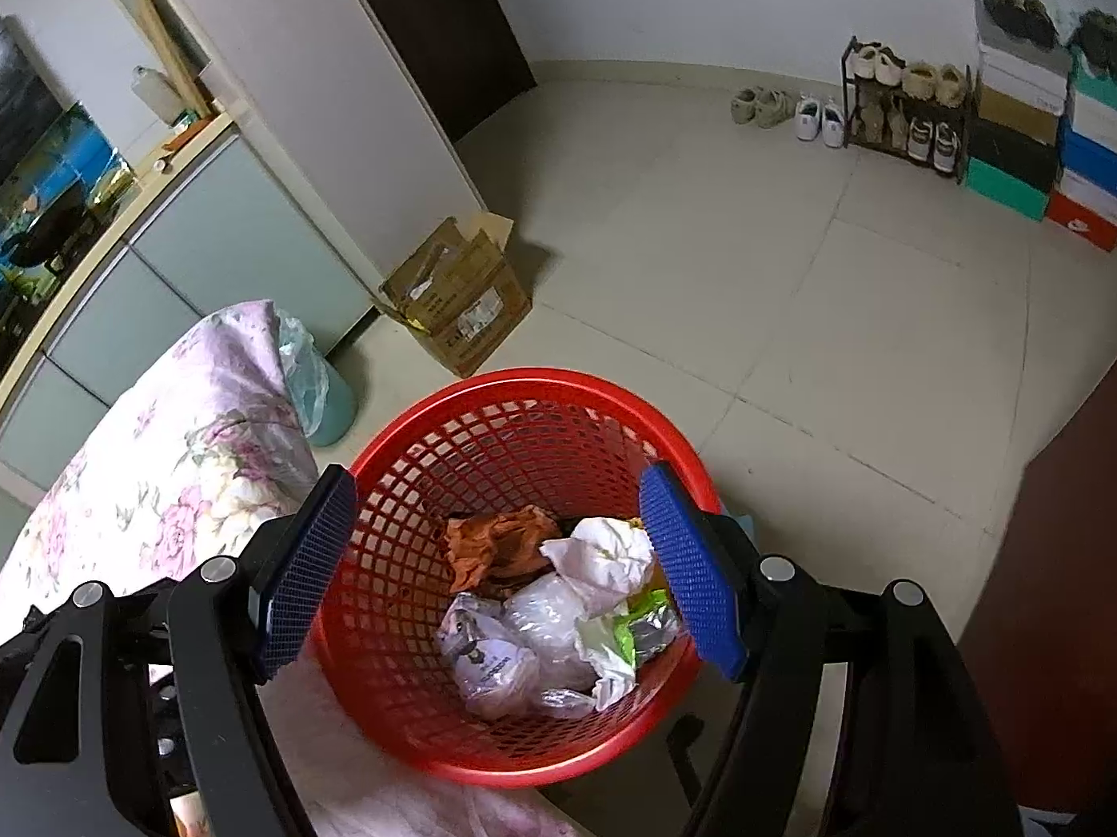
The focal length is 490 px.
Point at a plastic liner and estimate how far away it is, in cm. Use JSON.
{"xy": [317, 392], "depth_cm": 114.2}
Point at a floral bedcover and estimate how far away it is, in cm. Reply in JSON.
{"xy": [184, 464], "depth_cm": 31.2}
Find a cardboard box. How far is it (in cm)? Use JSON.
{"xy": [460, 300], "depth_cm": 108.9}
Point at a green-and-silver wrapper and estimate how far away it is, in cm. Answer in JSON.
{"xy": [644, 624], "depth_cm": 21.7}
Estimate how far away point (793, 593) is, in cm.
6.4
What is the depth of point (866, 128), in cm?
103.0
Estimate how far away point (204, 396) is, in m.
0.361
